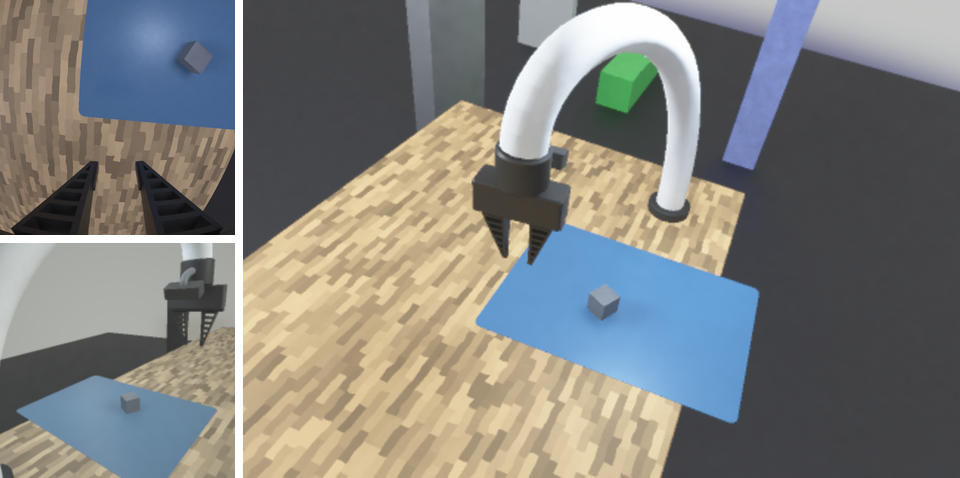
The block located at (194, 57) has a depth from the camera of 9 inches.
The point at (204, 131) sits 12 inches from the camera.
The camera depth at the point at (34, 41) is 9 inches.
As far as I can tell, the point at (75, 74) is 10 inches from the camera.
